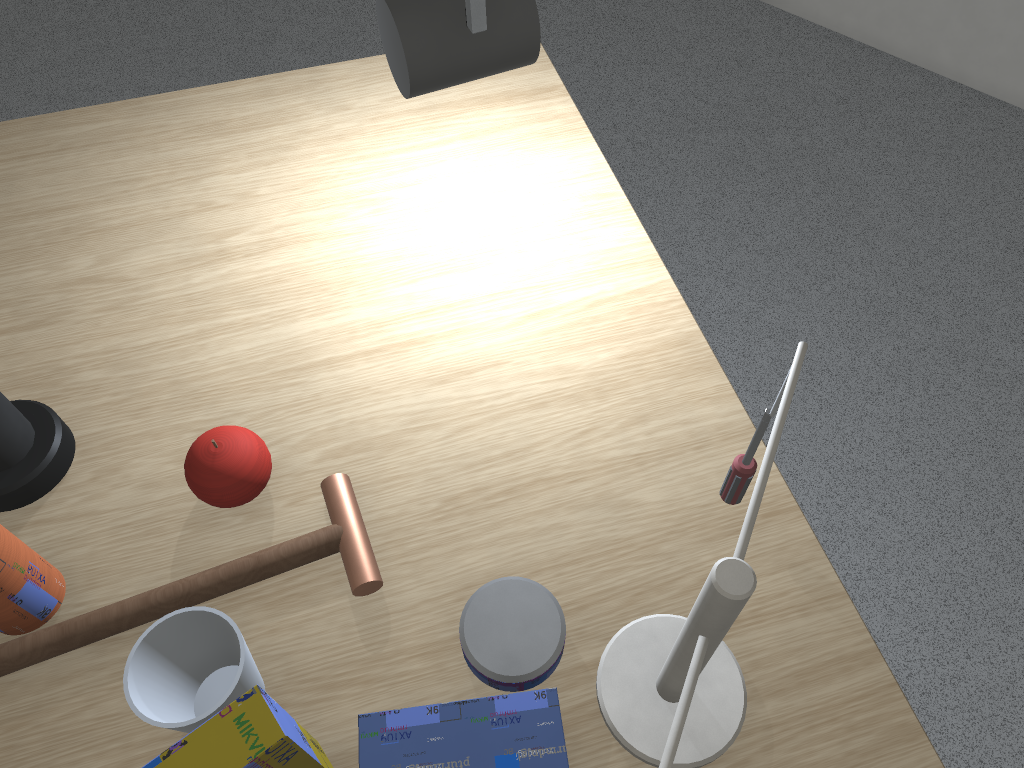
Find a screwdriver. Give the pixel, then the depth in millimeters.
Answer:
(743,466), 633 millimeters

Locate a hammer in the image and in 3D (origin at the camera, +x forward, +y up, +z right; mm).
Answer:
(215, 583), at (656, -167, -248)

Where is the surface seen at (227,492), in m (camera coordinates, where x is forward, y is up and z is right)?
(0.678, -0.094, -0.246)

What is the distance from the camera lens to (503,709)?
544mm

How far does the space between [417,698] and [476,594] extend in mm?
93

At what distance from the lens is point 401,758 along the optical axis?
0.527 m

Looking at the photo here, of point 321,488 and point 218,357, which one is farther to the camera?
point 218,357

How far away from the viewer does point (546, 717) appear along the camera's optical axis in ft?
1.773

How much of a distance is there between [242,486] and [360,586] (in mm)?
137

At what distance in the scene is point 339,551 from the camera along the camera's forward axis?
26.97 inches

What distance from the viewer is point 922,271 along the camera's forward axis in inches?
84.43

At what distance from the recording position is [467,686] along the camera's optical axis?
24.72 inches

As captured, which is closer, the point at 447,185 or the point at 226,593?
the point at 226,593

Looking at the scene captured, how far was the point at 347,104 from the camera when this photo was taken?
42.31 inches

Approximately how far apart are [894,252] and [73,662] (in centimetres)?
218.5

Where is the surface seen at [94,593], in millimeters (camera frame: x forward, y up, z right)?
(677, -181, -361)

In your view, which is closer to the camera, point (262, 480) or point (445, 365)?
point (262, 480)

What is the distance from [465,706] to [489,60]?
465 mm

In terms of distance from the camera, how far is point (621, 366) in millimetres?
810
